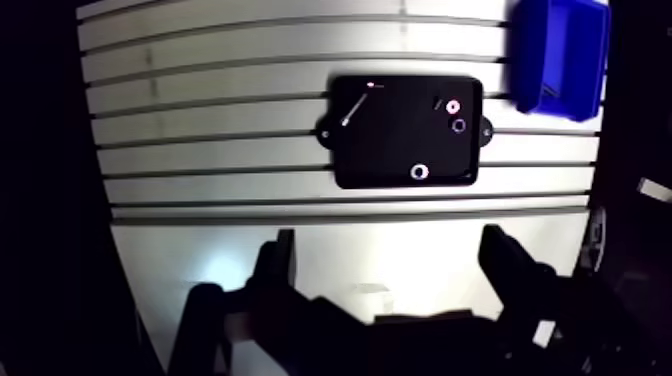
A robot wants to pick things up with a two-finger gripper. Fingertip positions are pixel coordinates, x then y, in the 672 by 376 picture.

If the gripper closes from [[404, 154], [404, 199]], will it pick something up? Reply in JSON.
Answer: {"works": true}

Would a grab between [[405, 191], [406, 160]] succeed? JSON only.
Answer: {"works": true}

